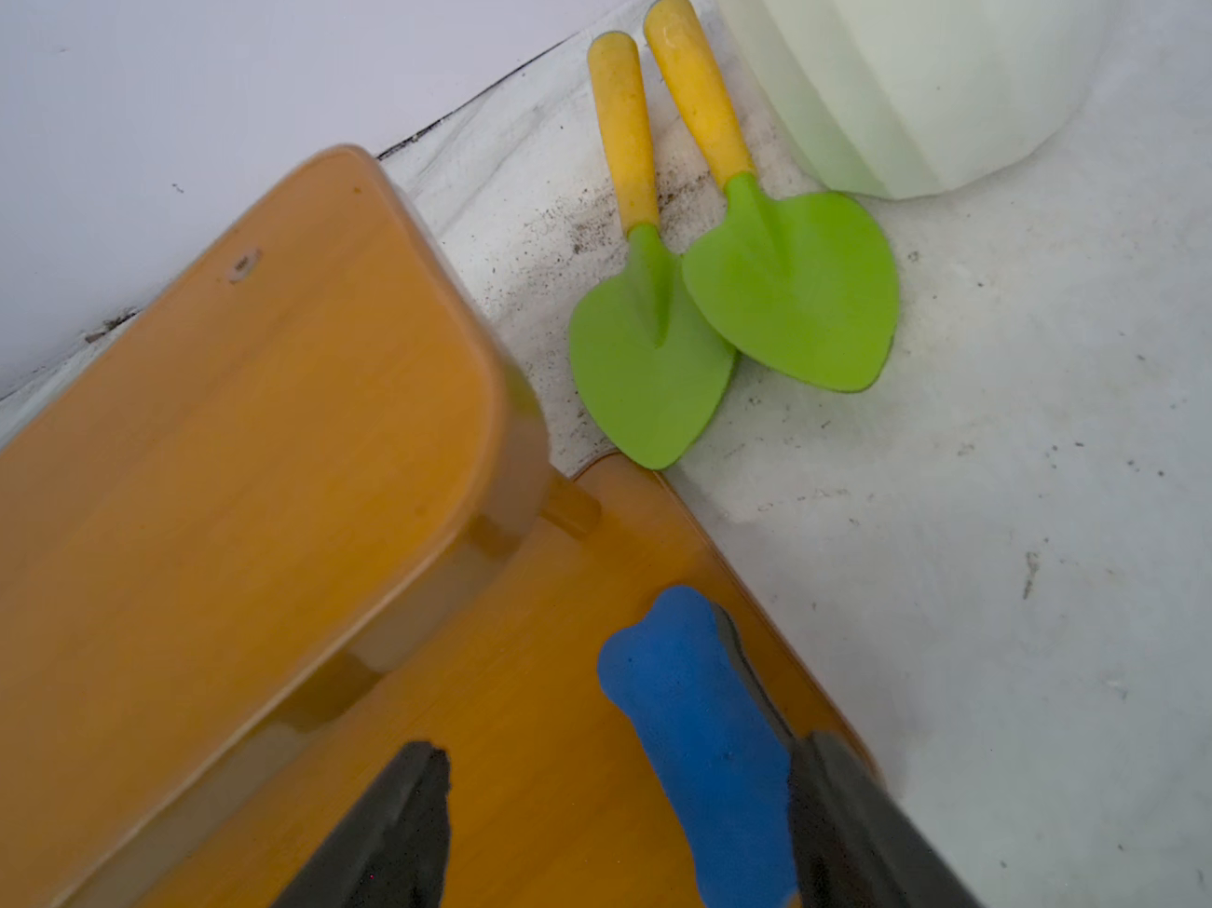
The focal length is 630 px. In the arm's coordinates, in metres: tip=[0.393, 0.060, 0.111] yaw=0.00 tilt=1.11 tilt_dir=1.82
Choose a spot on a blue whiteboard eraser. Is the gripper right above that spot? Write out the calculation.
Blue whiteboard eraser: at (706, 757)
Where the gripper would land: (745, 801)
Error right in the picture ≈ -0.009 m
Error up in the picture ≈ 0.009 m
Picture right, in the arm's axes = (cos(yaw), sin(yaw)) = (cos(0.00), sin(0.00)) = (1.000, 0.000)
Picture up, in the arm's axes = (-sin(yaw), cos(yaw)) = (0.000, 1.000)
Move = error right × picture right + error up × picture up = -0.009 × (1.000, 0.000) + 0.009 × (0.000, 1.000) = (-0.009, 0.009) m
Goal = tip + move = (0.393, 0.060) + (-0.009, 0.009) = (0.384, 0.069) m
Length of the move = √((-0.009)² + 0.009²) = 0.013 m
Lined up (within 0.02 m)? 0.013 < 0.02, so yes
